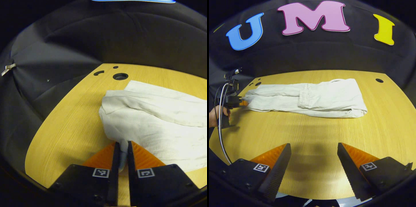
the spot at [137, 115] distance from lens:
16.6 centimetres
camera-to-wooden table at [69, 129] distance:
19.3 centimetres
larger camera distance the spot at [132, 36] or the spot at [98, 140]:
the spot at [132, 36]
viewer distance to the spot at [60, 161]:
13.5 centimetres
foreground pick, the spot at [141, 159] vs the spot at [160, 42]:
the spot at [141, 159]
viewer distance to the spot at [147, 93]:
22.5 centimetres
